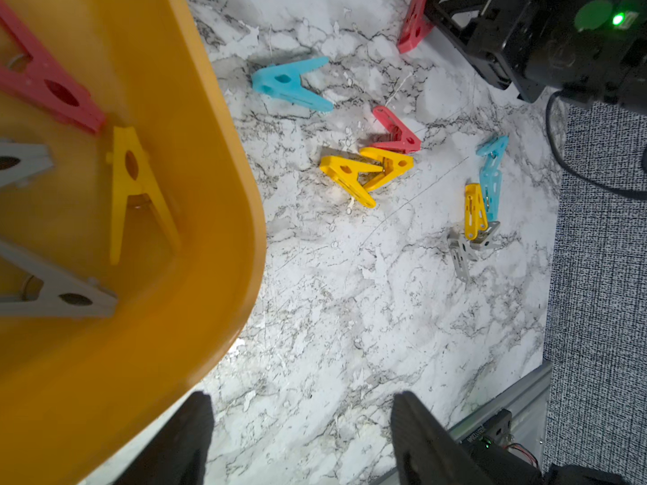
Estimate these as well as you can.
Question: Which side of the image would the red clothespin move toward on its way to the yellow-orange storage box at (230, 194), the left or the right?
Answer: left

Question: is the yellow-orange storage box at (230, 194) closer to the camera than the red clothespin or farther? one word please
Answer: closer

Question: From the yellow-orange storage box at (230, 194), is the red clothespin down or up in the frame?
Answer: up

